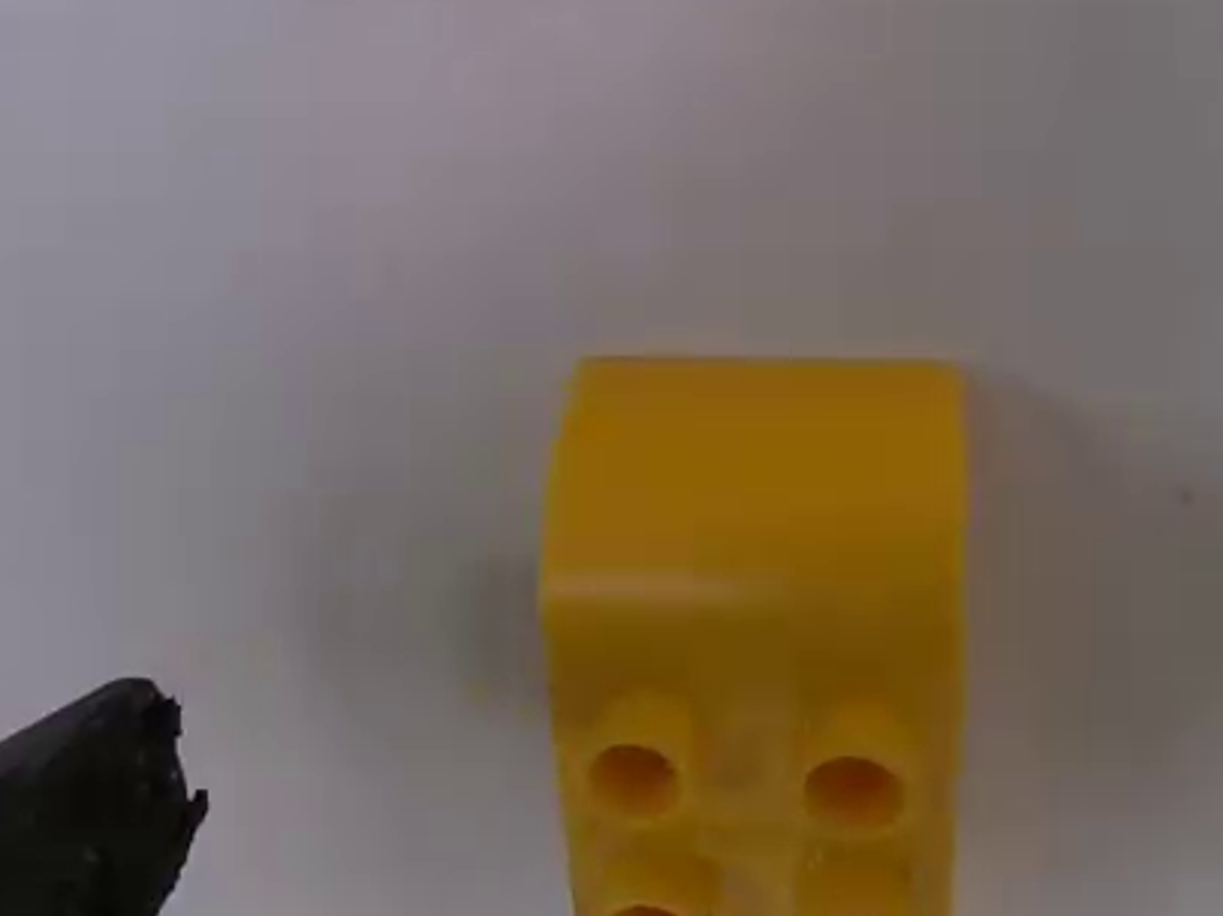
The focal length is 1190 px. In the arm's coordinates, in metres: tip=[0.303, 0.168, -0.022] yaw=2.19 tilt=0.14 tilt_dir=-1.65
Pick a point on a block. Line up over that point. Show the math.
Block: at (757, 537)
Going straight down, the gripper lands at: (753, 742)
Gap right in the image ≈ 0.001 m
Gap up in the image ≈ 0.022 m
Image right, in the arm's axes = (cos(yaw), sin(yaw)) = (cos(2.19), sin(2.19)) = (-0.580, 0.814)
Image up, in the arm's axes = (-sin(yaw), cos(yaw)) = (-0.814, -0.580)
Move = gap right × image right + gap up × image up = 0.001 × (-0.580, 0.814) + 0.022 × (-0.814, -0.580) = (-0.018, -0.012) m
New position = tip + move = (0.303, 0.168) + (-0.018, -0.012) = (0.285, 0.156) m
Distance to move = √((-0.018)² + (-0.012)²) = 0.022 m
Lined up already (within 0.02 m)? 0.022 ≥ 0.02, so no
